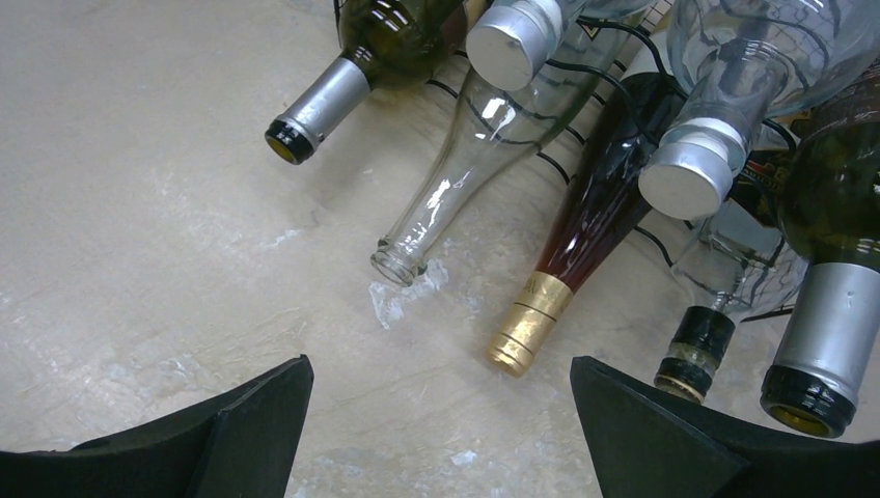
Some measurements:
If a divider were set up midway between the wine bottle at (829, 206) and the silver cap at (686, 181), which compartment would the wine bottle at (829, 206) end up in, from the camera's view: left or right?
Options: right | left
-> right
Suppose the image is rotated so its left edge becomes the top edge. Would the wine bottle at (829, 206) be above or below the silver cap at (686, 181)?
Options: below | above
-> below
